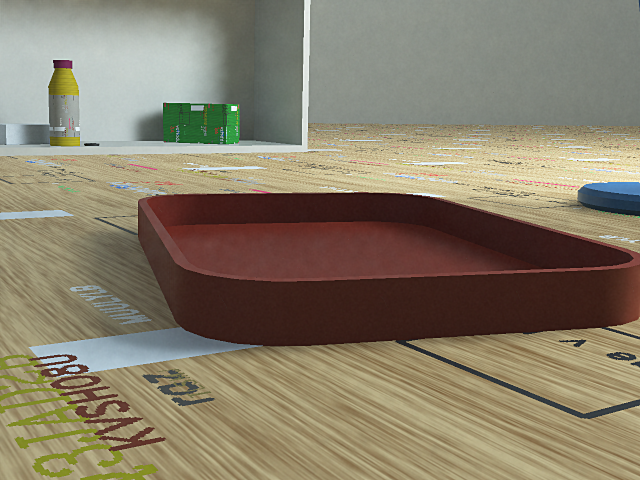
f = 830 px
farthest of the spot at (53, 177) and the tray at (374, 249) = The spot at (53, 177)
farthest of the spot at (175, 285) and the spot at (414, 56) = The spot at (414, 56)
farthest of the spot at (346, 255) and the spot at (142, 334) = The spot at (346, 255)
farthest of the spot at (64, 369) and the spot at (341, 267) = The spot at (341, 267)
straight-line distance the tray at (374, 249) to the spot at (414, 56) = 402.8 cm
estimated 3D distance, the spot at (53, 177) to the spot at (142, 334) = 68.1 cm
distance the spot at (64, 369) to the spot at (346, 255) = 22.9 cm
